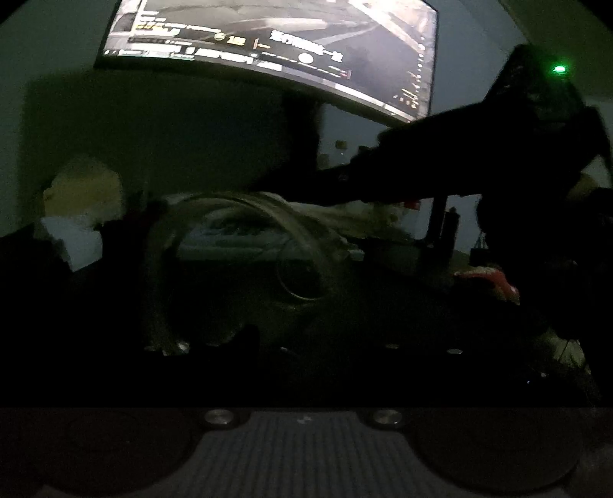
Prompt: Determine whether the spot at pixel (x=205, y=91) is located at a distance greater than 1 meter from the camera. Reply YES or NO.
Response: NO

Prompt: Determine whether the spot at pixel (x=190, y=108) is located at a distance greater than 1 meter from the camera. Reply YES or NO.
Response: NO

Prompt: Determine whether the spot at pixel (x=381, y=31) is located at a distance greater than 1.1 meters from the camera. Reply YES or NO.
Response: NO

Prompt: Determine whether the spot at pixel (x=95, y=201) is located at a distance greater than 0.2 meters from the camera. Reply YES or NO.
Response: YES

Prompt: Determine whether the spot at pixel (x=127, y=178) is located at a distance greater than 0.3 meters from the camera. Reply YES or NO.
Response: YES

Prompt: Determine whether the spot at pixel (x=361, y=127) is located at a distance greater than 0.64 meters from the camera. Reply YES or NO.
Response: YES

